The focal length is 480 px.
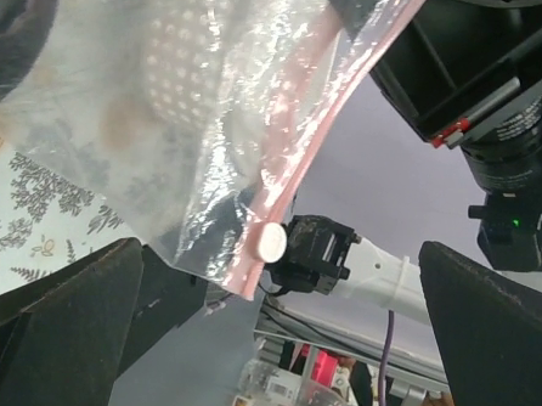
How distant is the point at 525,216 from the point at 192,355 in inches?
17.26

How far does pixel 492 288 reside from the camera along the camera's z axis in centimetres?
10.1

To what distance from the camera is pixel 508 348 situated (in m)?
0.091

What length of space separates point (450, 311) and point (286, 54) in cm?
10.3

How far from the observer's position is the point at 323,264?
530 mm

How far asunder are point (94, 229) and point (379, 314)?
630mm

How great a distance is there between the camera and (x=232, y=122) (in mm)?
164

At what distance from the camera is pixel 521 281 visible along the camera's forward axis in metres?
0.373

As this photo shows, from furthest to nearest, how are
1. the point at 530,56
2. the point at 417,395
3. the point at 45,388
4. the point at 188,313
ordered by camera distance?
1. the point at 417,395
2. the point at 188,313
3. the point at 530,56
4. the point at 45,388

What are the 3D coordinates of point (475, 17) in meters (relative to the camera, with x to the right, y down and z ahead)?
(0.093, -0.084, 0.212)

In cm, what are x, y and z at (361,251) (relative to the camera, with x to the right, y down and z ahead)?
(10.4, 5.5, 54.4)

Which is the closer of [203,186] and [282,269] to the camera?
[203,186]

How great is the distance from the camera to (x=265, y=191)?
0.182 m

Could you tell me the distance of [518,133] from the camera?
258 millimetres

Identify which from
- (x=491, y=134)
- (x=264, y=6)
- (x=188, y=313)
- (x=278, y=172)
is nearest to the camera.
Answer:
(x=264, y=6)

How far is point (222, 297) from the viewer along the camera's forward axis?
644mm

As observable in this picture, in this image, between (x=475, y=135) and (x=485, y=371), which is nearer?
(x=485, y=371)

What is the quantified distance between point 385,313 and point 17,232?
695 millimetres

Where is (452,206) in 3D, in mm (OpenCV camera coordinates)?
(308, 5, 798)

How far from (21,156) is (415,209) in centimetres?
68.5

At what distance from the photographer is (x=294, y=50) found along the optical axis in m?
0.172

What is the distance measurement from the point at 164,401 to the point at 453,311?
0.516m

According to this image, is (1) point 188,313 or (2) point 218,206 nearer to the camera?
(2) point 218,206
